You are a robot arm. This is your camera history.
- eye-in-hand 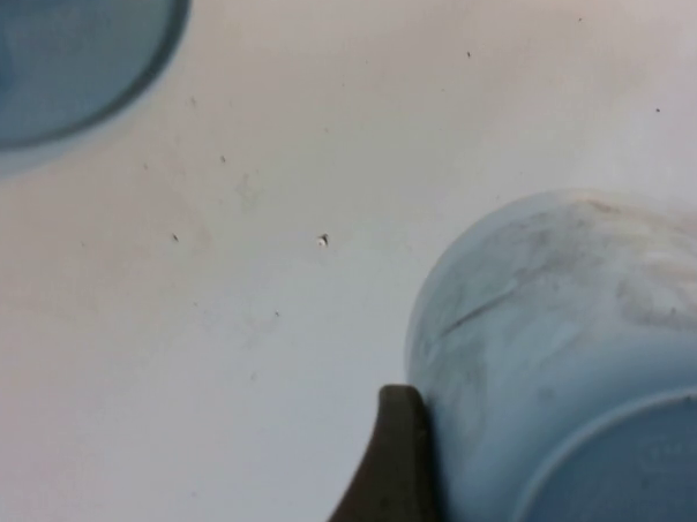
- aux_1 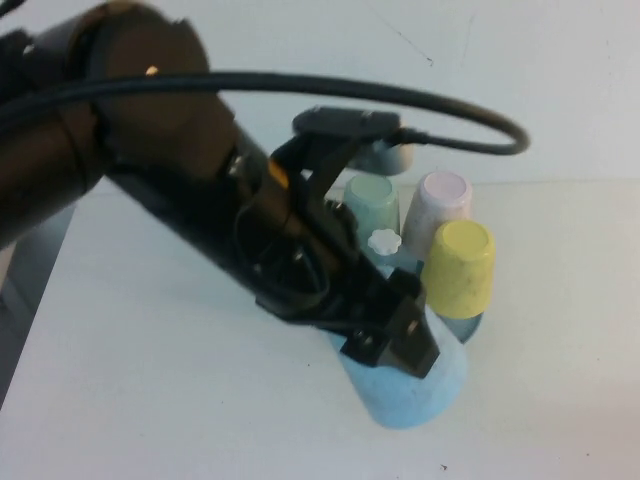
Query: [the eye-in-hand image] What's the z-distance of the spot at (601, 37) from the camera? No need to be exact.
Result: Seen from the camera, the spot at (601, 37) lies at a depth of 0.44 m.
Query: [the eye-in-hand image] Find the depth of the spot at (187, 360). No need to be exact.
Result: The estimated depth of the spot at (187, 360) from the camera is 0.32 m.
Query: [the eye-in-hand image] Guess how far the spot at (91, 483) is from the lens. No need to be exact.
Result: In camera coordinates, the spot at (91, 483) has a depth of 0.30 m.
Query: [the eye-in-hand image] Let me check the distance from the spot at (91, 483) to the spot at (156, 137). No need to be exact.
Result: The estimated distance from the spot at (156, 137) to the spot at (91, 483) is 0.16 m.
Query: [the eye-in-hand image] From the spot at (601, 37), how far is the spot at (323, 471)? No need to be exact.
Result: The segment joining the spot at (601, 37) and the spot at (323, 471) has a length of 0.31 m.
